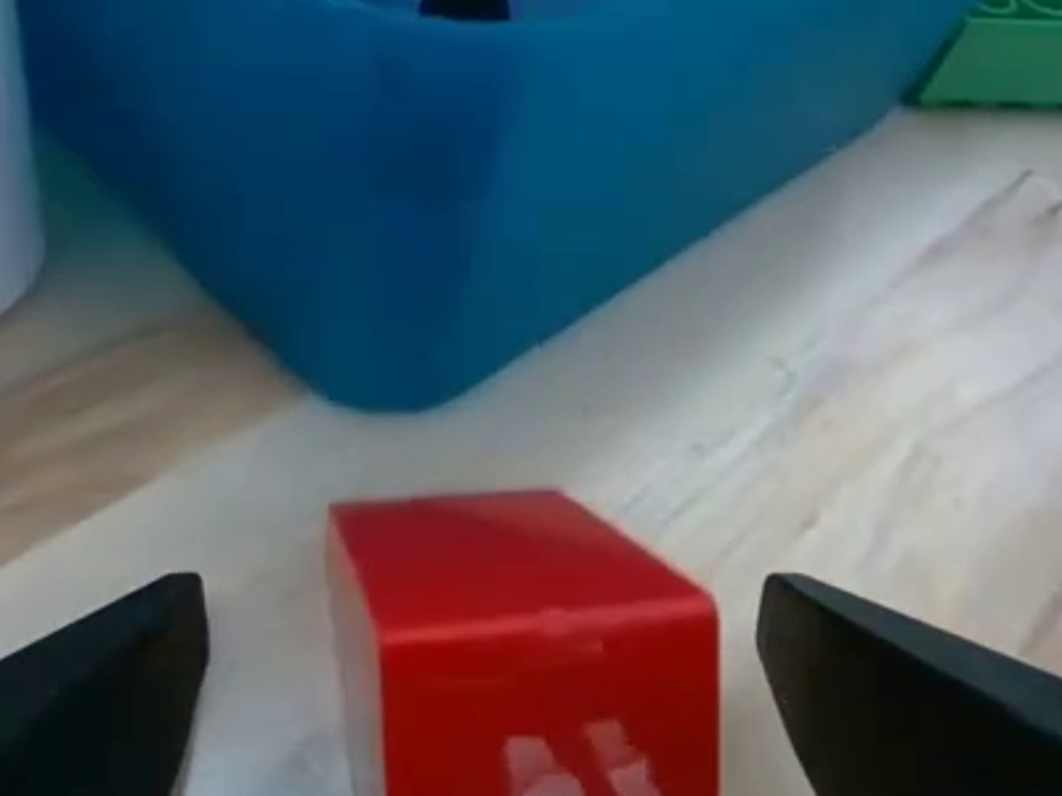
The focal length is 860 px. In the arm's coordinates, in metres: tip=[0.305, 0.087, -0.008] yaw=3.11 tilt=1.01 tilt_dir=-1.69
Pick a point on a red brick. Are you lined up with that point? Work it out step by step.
Red brick: pixel (532, 699)
Going straight down, the gripper lands at: (496, 617)
Offset right in the picture ~ -0.004 m
Offset up in the picture ~ -0.022 m
Picture right, in the arm's axes = (cos(yaw), sin(yaw)) = (cos(3.11), sin(3.11)) = (-1.000, 0.032)
Picture up, in the arm's axes = (-sin(yaw), cos(yaw)) = (-0.032, -1.000)
Move = offset right * picture right + offset up * picture up = -0.004 * (-1.000, 0.032) + (-0.022) * (-0.032, -1.000) = (0.005, 0.022) m
Goal = tip + move = (0.305, 0.087) + (0.005, 0.022) = (0.310, 0.109) m
Length of the move = sqrt(0.005**2 + 0.022**2) = 0.023 m
Lined up (within 0.02 m)? 0.023 >= 0.02, so no
